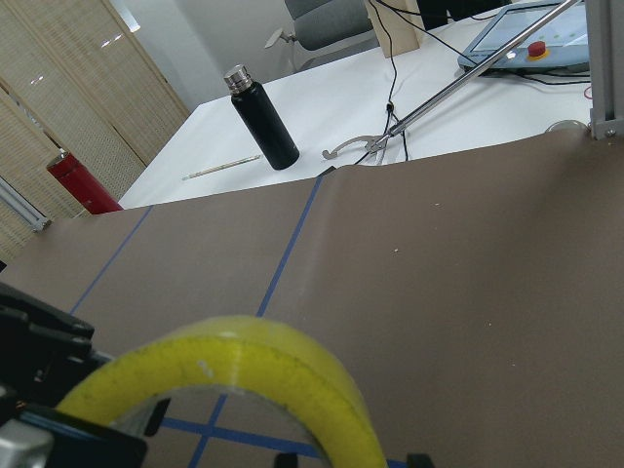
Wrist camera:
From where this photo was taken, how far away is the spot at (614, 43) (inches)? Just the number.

16.6

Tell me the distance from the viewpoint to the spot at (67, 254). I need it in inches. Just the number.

37.3

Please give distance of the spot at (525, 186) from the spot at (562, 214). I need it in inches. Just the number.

2.4

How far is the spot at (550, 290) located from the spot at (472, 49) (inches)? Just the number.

28.3

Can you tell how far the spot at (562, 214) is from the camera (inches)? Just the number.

17.9

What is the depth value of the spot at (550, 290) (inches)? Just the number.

15.9

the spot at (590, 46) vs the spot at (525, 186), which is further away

spot at (525, 186)

